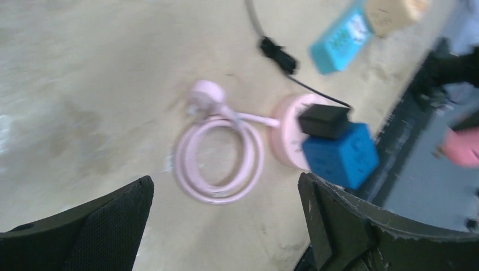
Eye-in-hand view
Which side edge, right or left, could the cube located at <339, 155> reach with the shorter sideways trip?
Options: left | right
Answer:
right
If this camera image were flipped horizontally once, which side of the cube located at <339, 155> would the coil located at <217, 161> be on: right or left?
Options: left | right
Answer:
right
